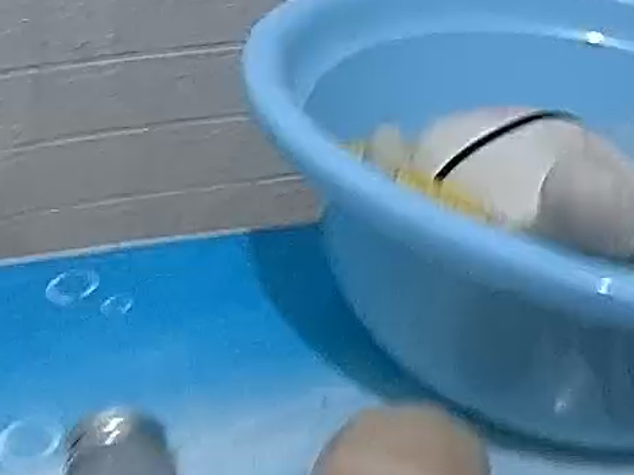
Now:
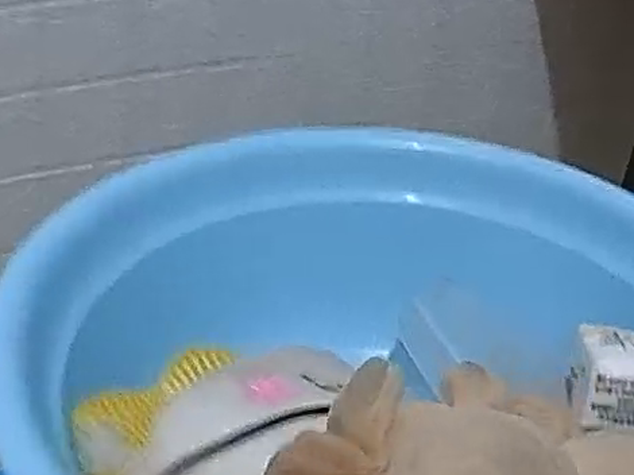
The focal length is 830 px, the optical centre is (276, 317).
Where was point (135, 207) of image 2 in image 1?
[352, 9]
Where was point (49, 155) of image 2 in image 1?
[209, 33]
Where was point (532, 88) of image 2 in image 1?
out of view
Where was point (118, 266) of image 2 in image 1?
[337, 54]
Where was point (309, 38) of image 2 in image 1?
out of view
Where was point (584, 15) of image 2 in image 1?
out of view
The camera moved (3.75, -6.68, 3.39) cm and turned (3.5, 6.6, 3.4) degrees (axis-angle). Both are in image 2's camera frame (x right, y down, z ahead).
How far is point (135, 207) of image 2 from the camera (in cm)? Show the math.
Same point in image 1: (352, 9)
Lens distortion: too large to triangulate
Depth by eye ≈ 29.7 cm
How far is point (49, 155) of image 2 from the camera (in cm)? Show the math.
Same point in image 1: (209, 33)
Lens distortion: too large to triangulate
Depth by eye ≈ 68.3 cm
